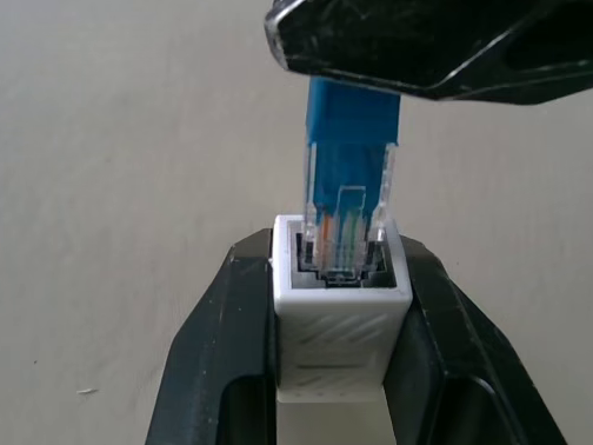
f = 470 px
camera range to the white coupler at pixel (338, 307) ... 7 cm.
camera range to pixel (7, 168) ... 10 cm.
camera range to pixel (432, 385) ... 6 cm.
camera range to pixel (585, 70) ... 6 cm.
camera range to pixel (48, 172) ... 10 cm.
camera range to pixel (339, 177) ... 7 cm.
